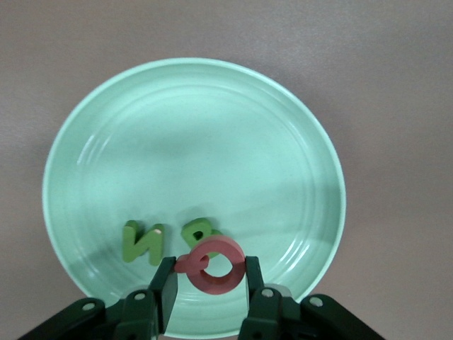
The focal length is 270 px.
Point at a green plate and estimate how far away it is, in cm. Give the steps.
Pixel: (178, 141)
Edge pixels: (43, 183), (343, 176)
Apparent size = √((343 − 43)² + (183 − 176)²) = 300 px
Real size ≈ 18.9 cm
Depth = focal length × real size / apparent size = 270 × 18.9 / 300 = 17.0 cm
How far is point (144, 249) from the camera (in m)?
0.204
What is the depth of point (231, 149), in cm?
19.0
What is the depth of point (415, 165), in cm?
19.8
